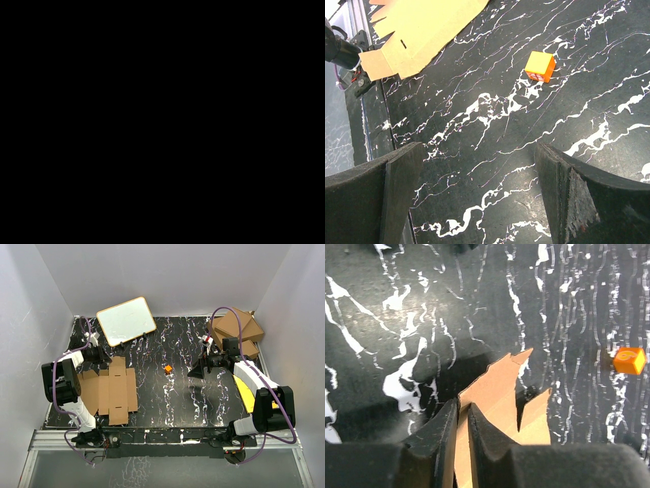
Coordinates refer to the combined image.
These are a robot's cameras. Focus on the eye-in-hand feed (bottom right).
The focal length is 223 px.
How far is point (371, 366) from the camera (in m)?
0.150
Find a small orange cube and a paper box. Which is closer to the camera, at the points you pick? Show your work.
Small orange cube: pixel (629, 360), depth ≈ 31.3 cm
Paper box: pixel (502, 395), depth ≈ 19.1 cm
Depths: 19.1 < 31.3
Closer to the camera: paper box
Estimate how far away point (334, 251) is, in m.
0.129
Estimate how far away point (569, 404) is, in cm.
28.6
